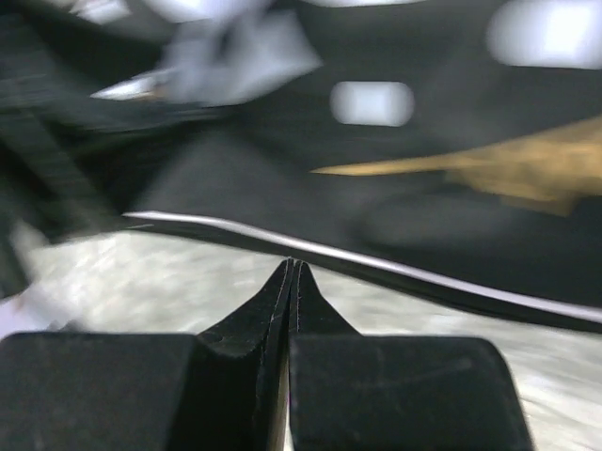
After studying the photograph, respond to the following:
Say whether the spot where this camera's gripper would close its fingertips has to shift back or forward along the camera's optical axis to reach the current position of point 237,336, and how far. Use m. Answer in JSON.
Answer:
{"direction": "back", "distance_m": 0.074}

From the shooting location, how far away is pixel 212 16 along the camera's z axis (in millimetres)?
188

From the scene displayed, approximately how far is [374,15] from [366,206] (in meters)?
0.082

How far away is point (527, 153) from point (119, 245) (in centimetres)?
33.2

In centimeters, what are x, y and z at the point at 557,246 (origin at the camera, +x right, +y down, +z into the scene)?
(9.6, 0.9, 14.1)

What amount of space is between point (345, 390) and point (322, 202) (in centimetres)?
16.5

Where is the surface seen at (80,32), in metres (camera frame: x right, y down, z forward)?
(-0.095, -0.080, 0.153)

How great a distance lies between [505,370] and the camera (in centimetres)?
3.2

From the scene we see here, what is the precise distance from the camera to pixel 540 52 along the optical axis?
124 millimetres

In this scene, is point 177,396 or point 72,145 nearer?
point 177,396

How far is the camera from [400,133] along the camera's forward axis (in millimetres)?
161

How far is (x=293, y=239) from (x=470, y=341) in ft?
0.590

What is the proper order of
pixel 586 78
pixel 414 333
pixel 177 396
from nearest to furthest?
pixel 177 396 < pixel 586 78 < pixel 414 333

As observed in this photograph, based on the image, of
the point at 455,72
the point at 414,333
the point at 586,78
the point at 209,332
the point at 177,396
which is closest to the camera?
the point at 177,396

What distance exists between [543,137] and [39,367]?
0.506 ft

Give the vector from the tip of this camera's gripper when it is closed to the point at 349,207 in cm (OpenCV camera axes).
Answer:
(2.6, -2.7, 3.6)

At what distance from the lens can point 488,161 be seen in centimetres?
14.5

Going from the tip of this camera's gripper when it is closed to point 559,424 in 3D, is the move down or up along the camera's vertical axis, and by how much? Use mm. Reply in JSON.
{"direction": "down", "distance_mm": 74}

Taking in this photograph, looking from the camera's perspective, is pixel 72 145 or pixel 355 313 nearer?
pixel 72 145

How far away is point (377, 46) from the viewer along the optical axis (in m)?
0.152

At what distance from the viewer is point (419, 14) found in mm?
139

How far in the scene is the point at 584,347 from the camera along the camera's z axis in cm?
15.0

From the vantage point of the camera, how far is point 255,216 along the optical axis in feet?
0.727

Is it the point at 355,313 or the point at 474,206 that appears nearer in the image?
the point at 474,206

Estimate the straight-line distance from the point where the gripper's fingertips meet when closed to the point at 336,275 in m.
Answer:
0.064

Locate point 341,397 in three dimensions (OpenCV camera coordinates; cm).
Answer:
(0.3, 1.4, 3.0)

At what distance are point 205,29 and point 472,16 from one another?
0.132 metres
